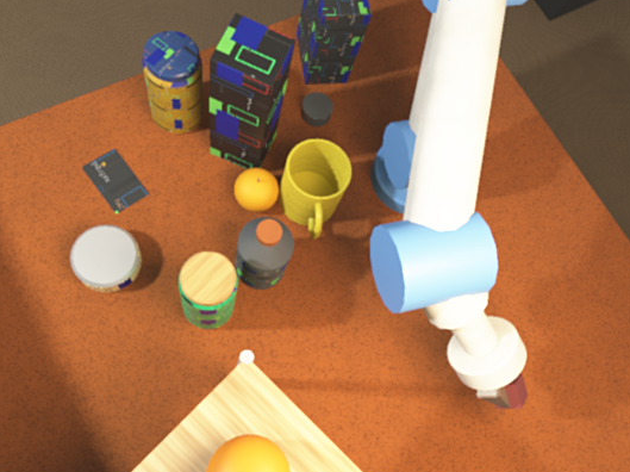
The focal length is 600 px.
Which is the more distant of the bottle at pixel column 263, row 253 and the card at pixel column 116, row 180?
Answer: card
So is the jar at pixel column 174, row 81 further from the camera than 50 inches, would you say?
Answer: No
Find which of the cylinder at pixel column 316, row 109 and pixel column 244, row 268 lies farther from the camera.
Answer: cylinder at pixel column 316, row 109
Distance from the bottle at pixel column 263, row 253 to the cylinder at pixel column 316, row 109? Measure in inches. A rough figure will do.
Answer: 12
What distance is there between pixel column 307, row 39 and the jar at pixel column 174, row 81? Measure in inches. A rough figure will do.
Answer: 9
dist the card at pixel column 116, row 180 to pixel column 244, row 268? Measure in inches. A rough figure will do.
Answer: 9
